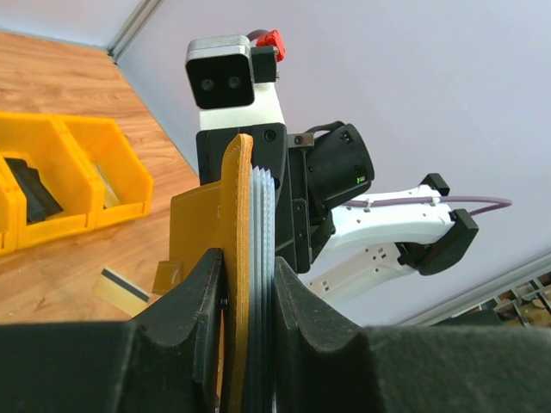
1. How much more depth does the spot at pixel (300,32) have than the tan cover located at (238,214)? Round it.
71 centimeters
2. In terms of distance to the camera, which is greater: the spot at pixel (207,55) or the spot at pixel (398,101)?
the spot at pixel (398,101)
3. Is the spot at pixel (540,115) nearer than 40 centimeters to the camera or not?
no
4. How much distance separates the camera from the spot at pixel (235,101)? Round it.
25 centimeters
